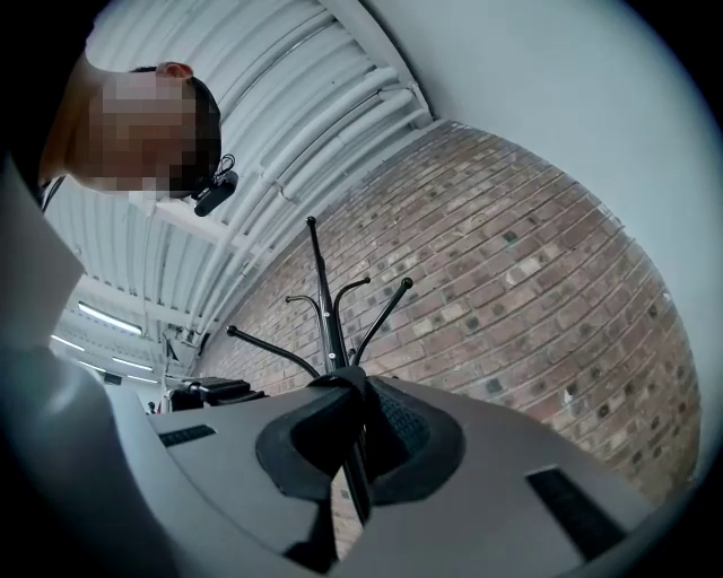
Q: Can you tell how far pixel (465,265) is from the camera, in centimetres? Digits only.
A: 49.3
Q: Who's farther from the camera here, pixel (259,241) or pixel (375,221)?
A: pixel (259,241)
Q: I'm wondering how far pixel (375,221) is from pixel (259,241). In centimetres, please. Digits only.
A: 95.6
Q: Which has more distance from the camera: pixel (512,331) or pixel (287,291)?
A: pixel (287,291)
